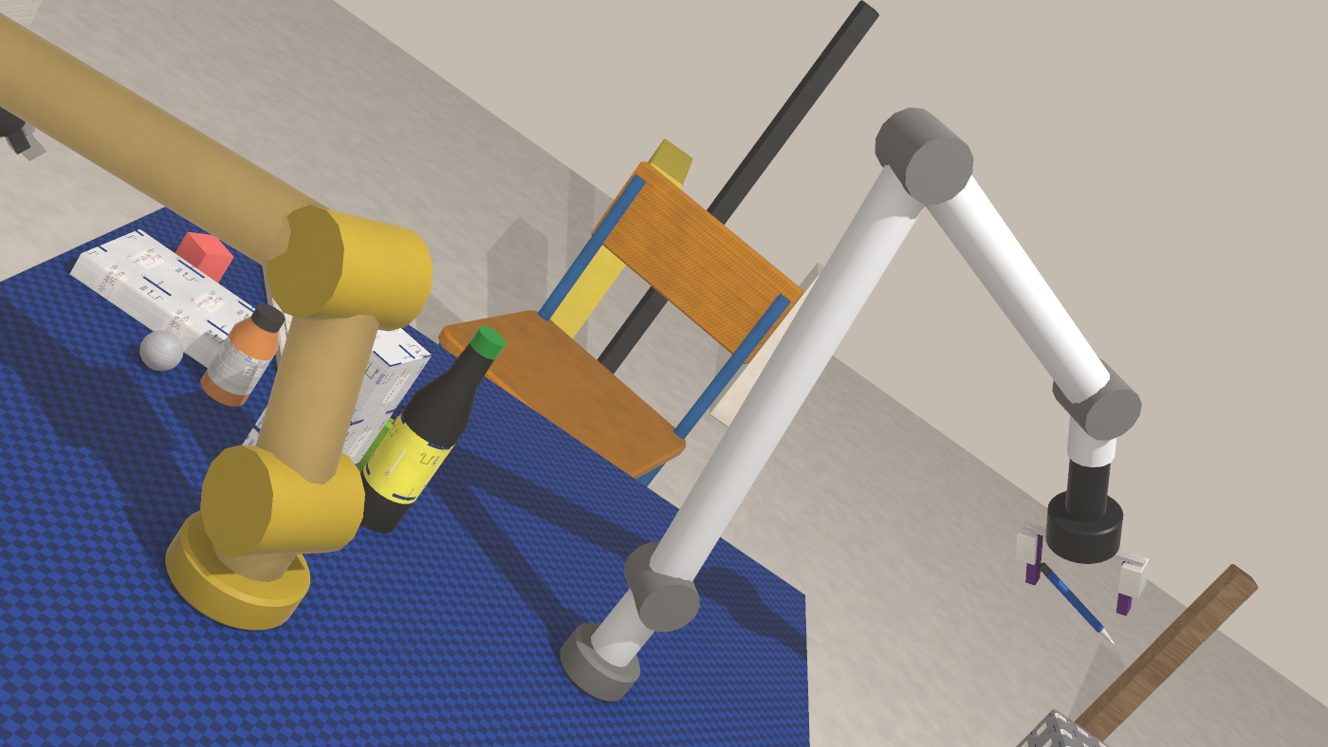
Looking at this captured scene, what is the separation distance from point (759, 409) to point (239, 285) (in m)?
0.693

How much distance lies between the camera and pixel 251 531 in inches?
40.12

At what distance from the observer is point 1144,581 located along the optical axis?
1394 mm

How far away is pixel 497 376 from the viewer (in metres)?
2.353

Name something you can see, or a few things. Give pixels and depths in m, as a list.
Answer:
- pen [1074, 600]: 1.453 m
- bottle [244, 356]: 1.292 m

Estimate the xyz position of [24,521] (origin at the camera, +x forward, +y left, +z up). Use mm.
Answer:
(1012, 494, -115)

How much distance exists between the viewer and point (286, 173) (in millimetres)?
3795

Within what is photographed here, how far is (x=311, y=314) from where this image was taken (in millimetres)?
1000

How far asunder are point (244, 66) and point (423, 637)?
353.6cm

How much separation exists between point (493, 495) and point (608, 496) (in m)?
0.221

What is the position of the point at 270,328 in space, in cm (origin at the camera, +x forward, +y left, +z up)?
(129.2, 38.7, 4.4)

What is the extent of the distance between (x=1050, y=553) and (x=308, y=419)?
4955mm

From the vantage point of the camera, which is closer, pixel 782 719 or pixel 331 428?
pixel 331 428

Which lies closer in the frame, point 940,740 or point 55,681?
point 55,681

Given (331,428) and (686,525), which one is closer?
(331,428)

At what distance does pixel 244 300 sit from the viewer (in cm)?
151.1

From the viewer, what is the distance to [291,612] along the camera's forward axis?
3.595 feet

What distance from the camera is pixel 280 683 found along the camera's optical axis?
3.415 ft
